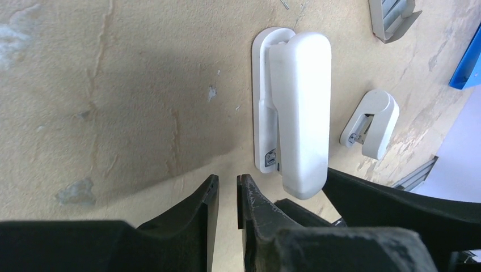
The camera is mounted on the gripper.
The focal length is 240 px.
In the pointing direction, the distance still to close between the jaws and the stapler at (370, 127) is 9.0 cm.
Measured sideways from the fingers, the position of the stapler at (370, 127) is 13.4 cm to the right.
